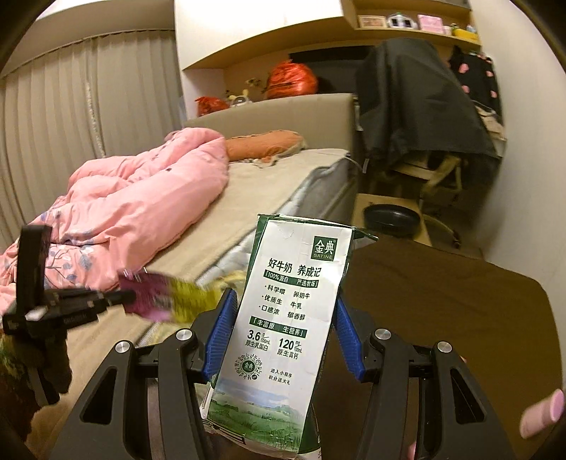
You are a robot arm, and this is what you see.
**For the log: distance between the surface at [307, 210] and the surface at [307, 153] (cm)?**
49.0

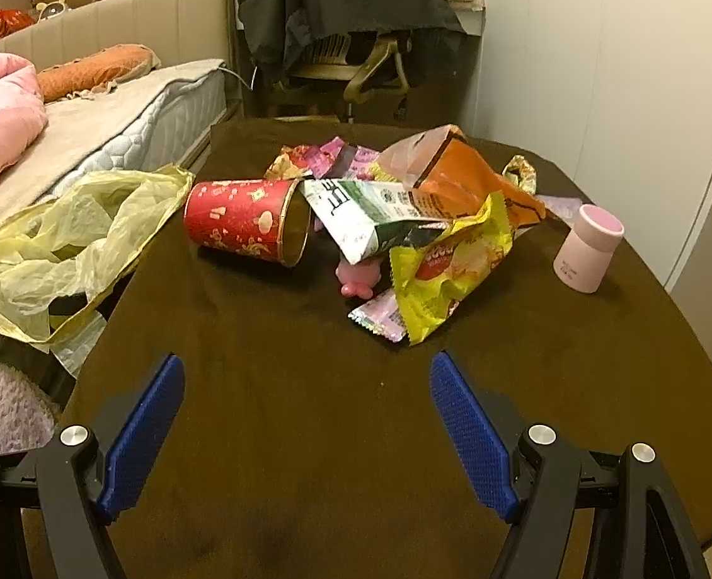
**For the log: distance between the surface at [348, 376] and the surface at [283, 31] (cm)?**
110.8

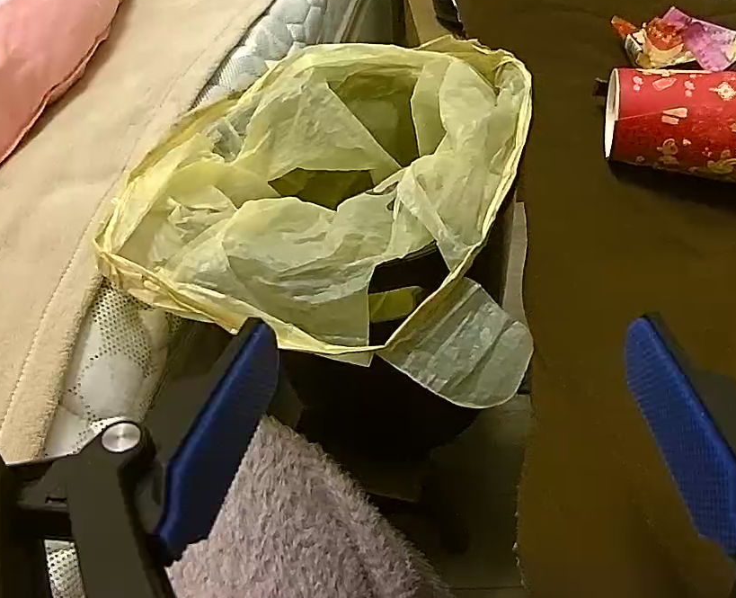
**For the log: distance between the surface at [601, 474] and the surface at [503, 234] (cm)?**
13.8

